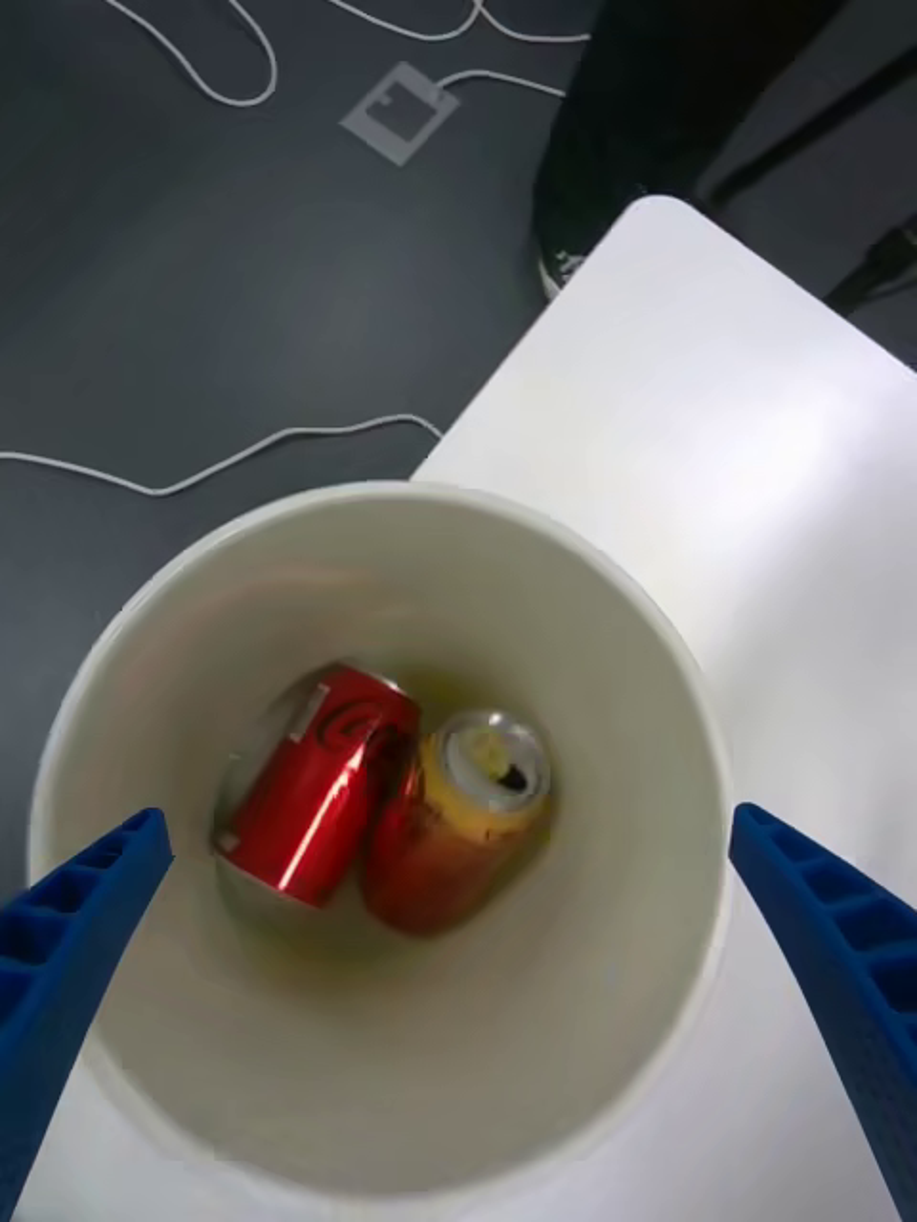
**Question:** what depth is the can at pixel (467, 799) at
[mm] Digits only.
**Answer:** 319

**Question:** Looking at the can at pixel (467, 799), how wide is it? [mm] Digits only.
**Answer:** 59

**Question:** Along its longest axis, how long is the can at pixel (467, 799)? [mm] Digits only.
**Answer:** 121

